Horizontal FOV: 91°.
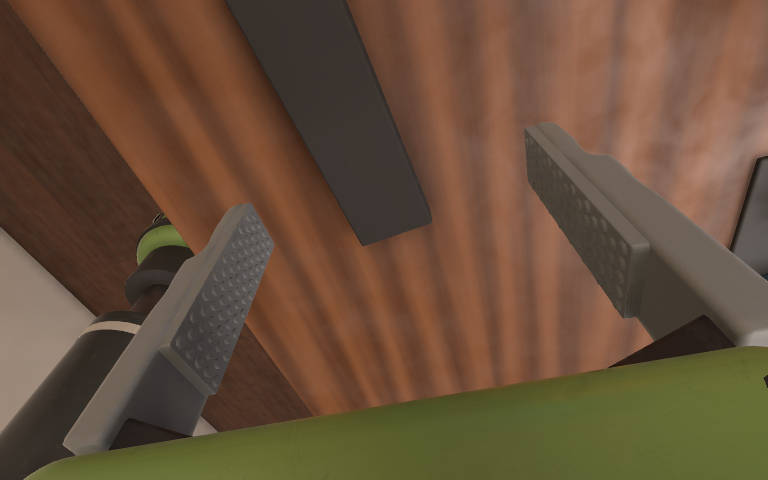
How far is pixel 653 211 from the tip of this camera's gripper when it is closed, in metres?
0.087

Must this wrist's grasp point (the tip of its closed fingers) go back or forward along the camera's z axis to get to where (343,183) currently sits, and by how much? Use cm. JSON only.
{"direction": "forward", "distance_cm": 10.1}

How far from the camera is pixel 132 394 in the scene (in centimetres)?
8.2

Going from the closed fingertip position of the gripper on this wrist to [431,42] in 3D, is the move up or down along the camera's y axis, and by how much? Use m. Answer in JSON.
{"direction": "up", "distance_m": 0.094}

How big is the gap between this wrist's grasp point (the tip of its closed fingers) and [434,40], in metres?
0.121

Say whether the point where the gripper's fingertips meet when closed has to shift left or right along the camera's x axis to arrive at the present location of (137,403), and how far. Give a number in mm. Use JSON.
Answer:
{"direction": "left", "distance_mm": 55}

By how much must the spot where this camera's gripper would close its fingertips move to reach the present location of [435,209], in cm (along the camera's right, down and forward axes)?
(3.7, -0.4, 13.4)

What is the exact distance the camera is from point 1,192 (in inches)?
45.90

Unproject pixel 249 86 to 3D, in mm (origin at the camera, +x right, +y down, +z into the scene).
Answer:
(-81, -93, 228)

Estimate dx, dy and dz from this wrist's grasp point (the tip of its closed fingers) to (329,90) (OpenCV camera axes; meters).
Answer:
(-0.032, -0.066, 0.067)

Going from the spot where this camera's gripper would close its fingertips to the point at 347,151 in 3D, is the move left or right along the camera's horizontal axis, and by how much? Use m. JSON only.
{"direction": "left", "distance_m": 0.024}

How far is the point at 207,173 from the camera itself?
0.857 feet

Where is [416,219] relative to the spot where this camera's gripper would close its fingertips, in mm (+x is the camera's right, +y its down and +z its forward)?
(21, 4, 117)

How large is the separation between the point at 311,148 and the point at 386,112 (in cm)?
5.1

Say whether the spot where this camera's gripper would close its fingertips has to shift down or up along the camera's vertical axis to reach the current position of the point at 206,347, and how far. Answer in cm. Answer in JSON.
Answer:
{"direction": "down", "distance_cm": 4.8}

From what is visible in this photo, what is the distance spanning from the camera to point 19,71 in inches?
37.96

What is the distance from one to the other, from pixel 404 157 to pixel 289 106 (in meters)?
0.074

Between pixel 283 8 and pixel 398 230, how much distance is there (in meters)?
0.148

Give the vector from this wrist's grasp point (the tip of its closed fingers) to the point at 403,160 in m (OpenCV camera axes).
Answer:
(0.011, -0.032, 0.092)

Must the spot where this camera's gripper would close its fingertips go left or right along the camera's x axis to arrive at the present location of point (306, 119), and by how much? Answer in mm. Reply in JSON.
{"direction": "left", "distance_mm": 47}
